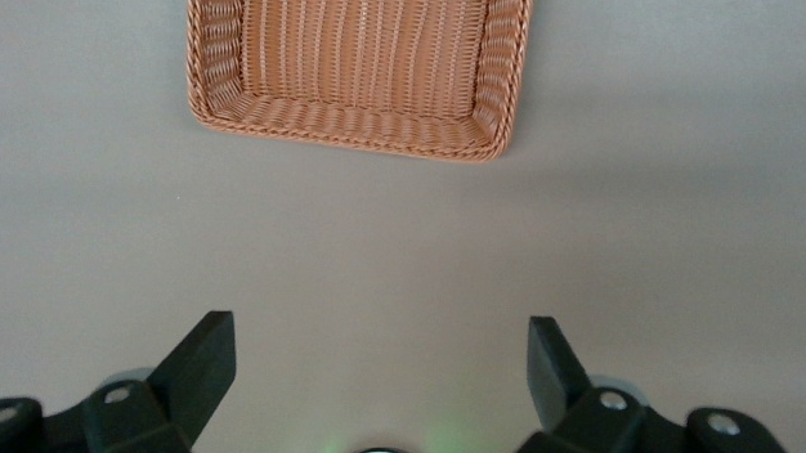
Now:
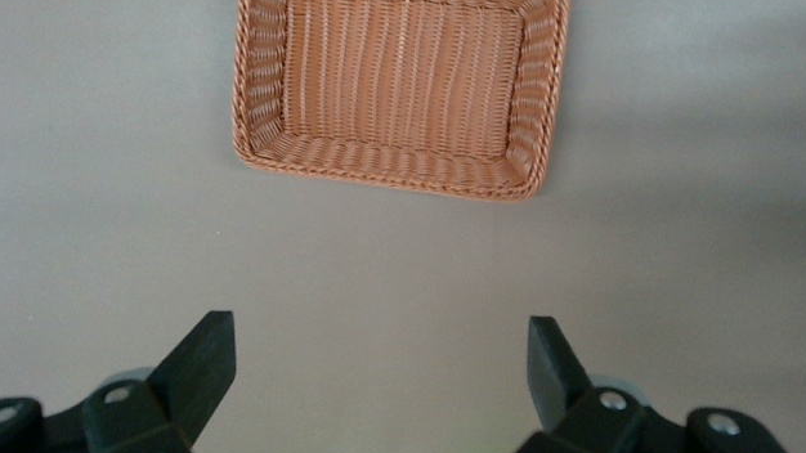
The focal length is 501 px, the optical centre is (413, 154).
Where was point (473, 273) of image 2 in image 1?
[439, 235]
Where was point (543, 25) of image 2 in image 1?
out of view
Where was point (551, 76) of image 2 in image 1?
[518, 33]
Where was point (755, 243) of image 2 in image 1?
[715, 203]
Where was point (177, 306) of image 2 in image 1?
[136, 274]
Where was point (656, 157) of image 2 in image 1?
[622, 118]
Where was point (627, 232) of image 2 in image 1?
[593, 192]
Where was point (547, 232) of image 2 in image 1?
[514, 193]
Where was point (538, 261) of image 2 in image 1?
[505, 223]
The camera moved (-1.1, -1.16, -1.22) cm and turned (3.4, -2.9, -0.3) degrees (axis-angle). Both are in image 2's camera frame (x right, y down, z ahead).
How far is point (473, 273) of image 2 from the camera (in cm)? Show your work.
In image 1: (439, 235)
Lens distortion: small
Corrected for the turn = (439, 235) rotated by (-3.4, 2.9, 0.3) degrees = (464, 266)
Parallax in x = 464 - 473 = -9 px, too small to triangulate
Depth ≈ 62.1 cm
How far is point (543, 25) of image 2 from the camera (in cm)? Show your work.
In image 1: out of view, so can't triangulate
Depth ≈ 53.3 cm
